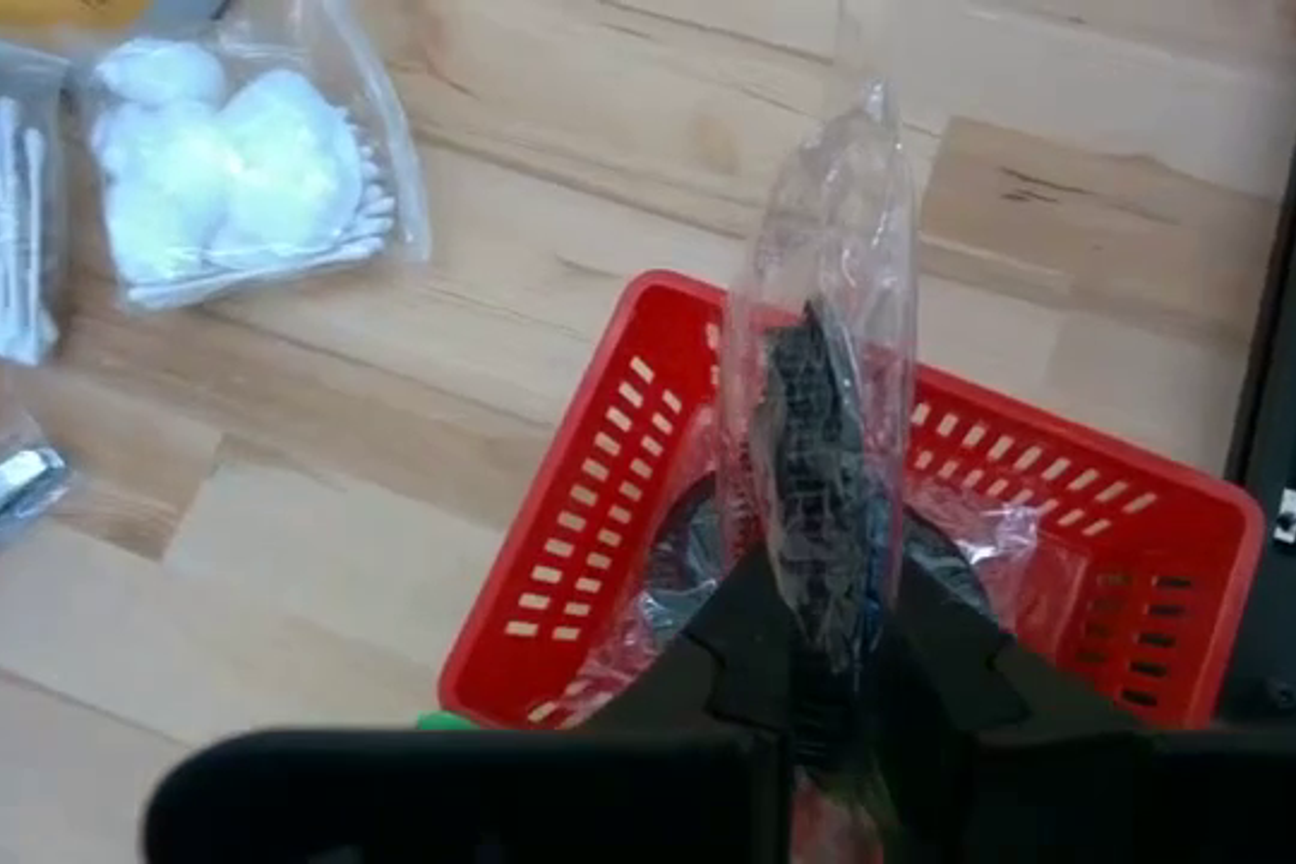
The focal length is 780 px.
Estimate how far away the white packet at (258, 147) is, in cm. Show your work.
Physical span ≈ 9.1 cm
Opposite edges: (103, 181), (404, 117)
Span in the image = √((404 - 103)² + (181 - 117)²) = 308 px
Depth = focal length · physical span / span in the image = 780 · 9.1 / 308 = 23.0 cm
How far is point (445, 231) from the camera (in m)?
0.26
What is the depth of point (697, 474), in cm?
22.2
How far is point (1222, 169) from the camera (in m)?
0.25
